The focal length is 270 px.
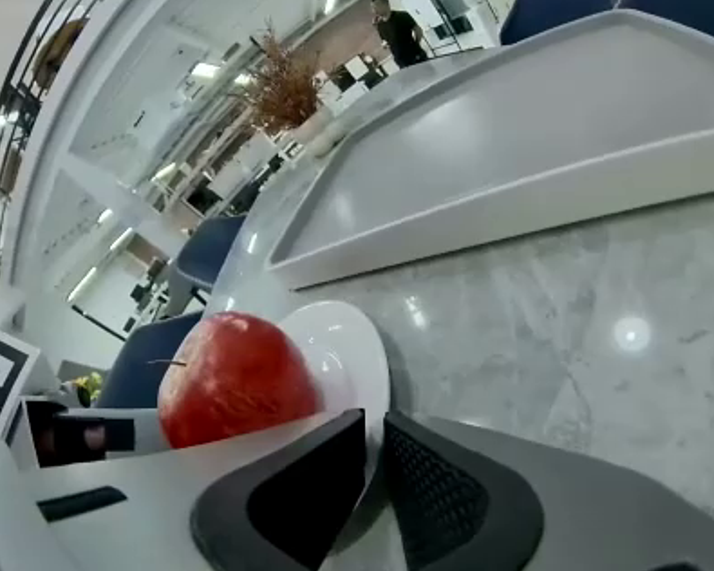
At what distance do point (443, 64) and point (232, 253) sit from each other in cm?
61.6

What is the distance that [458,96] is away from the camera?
24.8cm

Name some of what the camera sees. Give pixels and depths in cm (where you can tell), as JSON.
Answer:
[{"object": "apple", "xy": [239, 376]}, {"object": "tray", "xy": [555, 156], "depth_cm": 11.9}, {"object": "plate", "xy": [342, 342]}]

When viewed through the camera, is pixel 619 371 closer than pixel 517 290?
Yes

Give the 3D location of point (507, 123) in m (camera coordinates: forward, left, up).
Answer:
(0.166, -0.109, 0.120)

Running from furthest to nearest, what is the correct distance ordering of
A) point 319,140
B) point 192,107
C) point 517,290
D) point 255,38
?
1. point 192,107
2. point 255,38
3. point 319,140
4. point 517,290

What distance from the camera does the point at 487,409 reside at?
9.0 centimetres

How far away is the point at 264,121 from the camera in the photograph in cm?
50.6

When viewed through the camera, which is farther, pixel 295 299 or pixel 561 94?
pixel 295 299

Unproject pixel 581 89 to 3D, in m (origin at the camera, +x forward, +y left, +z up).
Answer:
(0.131, -0.156, 0.138)

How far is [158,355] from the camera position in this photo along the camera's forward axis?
43.4 cm

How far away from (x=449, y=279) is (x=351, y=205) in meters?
0.148

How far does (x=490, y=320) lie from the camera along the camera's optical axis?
0.109 meters

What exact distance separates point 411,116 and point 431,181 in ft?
0.555

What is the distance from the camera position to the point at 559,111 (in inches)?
5.32

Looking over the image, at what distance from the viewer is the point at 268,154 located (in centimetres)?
234.0

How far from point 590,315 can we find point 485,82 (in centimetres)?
27.4

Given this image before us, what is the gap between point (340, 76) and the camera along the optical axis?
4303mm
